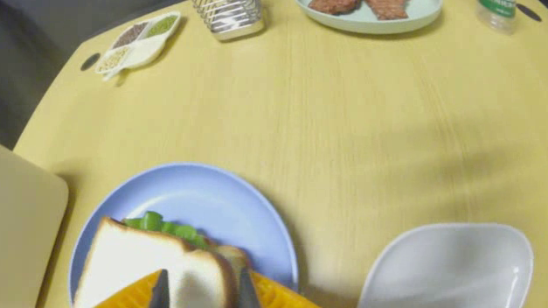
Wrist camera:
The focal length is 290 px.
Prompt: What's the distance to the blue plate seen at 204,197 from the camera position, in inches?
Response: 9.0 inches

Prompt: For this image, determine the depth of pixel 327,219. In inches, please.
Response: 8.4 inches

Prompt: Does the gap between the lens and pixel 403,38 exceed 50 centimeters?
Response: No

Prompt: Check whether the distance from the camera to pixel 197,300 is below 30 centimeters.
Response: Yes

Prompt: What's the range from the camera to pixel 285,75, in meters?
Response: 0.304 meters

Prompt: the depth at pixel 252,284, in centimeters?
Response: 12.0 centimeters

